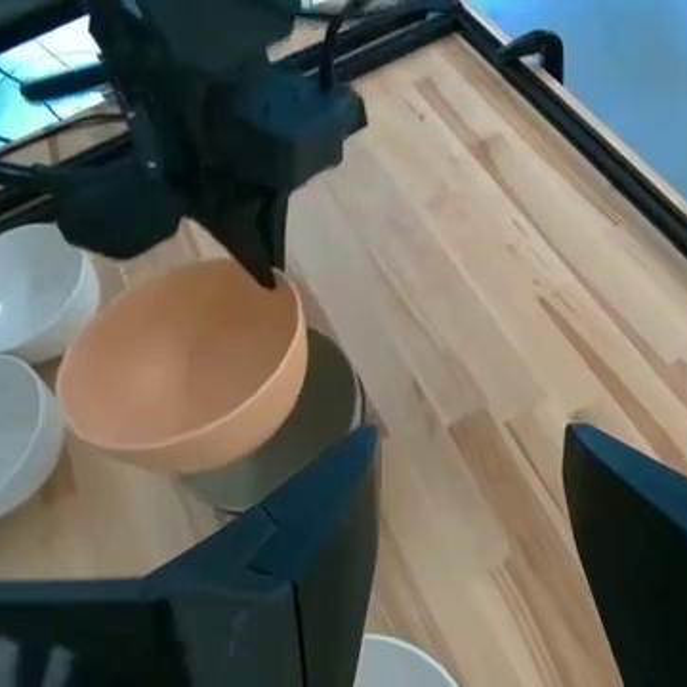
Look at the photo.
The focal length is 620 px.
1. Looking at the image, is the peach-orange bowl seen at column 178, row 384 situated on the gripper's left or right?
left
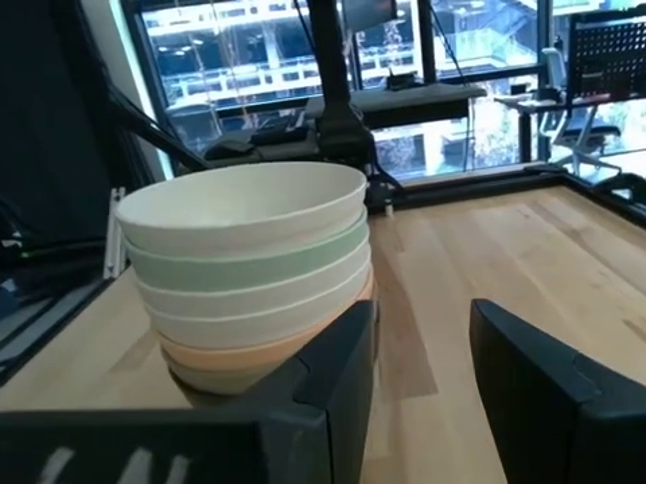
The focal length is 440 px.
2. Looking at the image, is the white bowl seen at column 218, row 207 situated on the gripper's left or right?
left
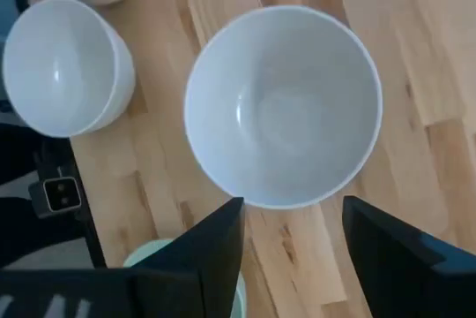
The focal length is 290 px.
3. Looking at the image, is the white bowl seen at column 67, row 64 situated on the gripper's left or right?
left
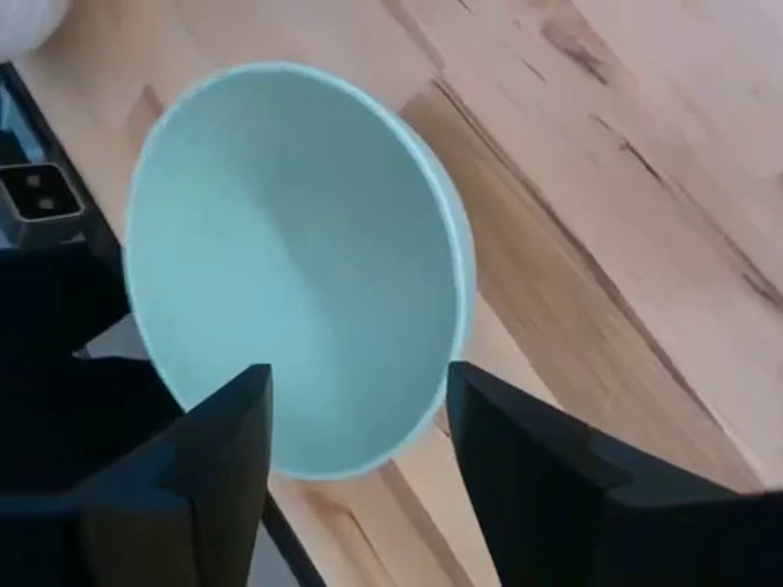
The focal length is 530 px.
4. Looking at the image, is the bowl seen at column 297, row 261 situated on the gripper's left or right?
left
